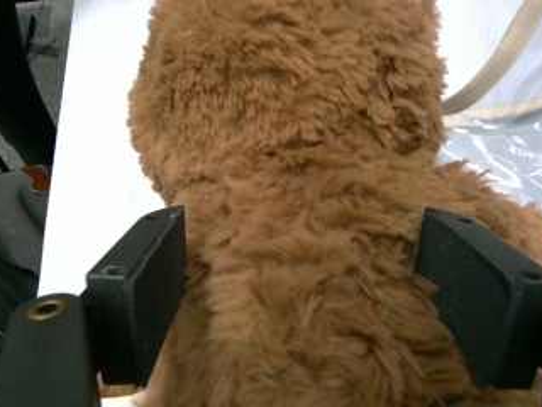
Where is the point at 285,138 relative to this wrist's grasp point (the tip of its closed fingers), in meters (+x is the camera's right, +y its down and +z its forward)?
(-0.003, -0.026, 0.000)

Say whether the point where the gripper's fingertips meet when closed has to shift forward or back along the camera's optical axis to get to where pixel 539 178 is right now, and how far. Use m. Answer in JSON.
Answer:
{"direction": "forward", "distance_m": 0.120}

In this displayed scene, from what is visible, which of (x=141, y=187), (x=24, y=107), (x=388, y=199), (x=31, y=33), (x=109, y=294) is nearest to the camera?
(x=109, y=294)

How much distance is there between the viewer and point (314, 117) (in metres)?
0.099

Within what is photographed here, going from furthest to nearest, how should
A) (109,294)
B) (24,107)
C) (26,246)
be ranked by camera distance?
(24,107)
(26,246)
(109,294)

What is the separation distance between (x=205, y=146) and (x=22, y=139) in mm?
429

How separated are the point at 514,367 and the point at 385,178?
0.048 metres

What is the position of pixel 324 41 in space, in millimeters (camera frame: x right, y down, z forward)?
(17, -51, 116)

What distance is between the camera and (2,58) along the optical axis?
346 mm

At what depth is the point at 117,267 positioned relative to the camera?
0.066 m

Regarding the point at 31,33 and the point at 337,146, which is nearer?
the point at 337,146

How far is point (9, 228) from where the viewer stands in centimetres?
29.1

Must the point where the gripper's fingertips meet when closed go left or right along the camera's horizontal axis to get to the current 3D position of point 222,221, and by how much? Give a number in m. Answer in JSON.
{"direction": "left", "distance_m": 0.019}

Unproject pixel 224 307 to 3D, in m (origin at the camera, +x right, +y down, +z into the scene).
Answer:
(-0.011, 0.024, 0.084)

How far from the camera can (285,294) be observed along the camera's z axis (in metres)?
0.099

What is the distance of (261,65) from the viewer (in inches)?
4.49

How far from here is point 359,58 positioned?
0.117 m

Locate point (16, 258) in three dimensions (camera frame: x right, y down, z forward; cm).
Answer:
(-20.5, 4.4, 29.1)

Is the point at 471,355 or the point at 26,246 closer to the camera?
the point at 471,355

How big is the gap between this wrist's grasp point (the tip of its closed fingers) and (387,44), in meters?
0.068

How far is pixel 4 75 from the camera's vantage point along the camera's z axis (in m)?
0.362

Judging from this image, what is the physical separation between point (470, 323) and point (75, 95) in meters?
0.272

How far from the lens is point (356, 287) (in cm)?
10.1

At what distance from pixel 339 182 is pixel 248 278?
1.41 inches

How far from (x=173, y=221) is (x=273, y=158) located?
41 millimetres

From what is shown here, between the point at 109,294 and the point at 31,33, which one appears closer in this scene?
the point at 109,294

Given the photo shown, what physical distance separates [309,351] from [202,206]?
4.7 cm
